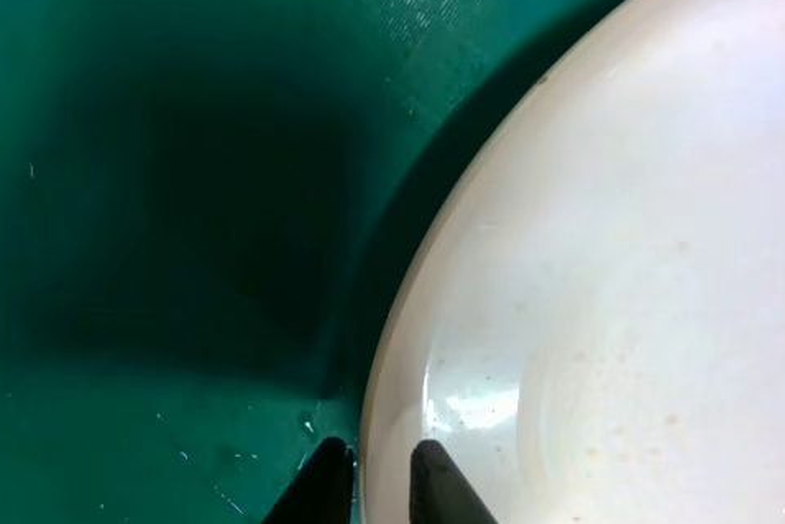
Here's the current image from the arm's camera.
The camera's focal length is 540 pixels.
Own-frame vertical fingertip shift toward the tray located at [642, 275]: up
distance from fingertips to the plate located at [675, 307] (millimeters): 68
lateral correction for the tray located at [642, 275]: right
the tray located at [642, 275] forward offset from the jaw tips along the gripper's axis (millimeters): 23
